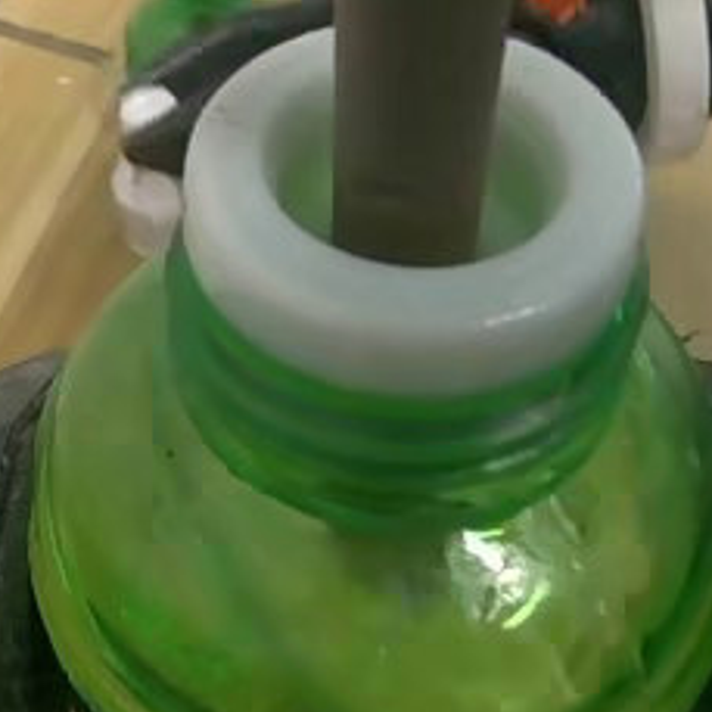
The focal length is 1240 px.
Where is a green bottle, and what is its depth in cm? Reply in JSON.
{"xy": [387, 536], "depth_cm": 6.2}
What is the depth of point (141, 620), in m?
0.066
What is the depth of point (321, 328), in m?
0.056
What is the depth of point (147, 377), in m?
0.068
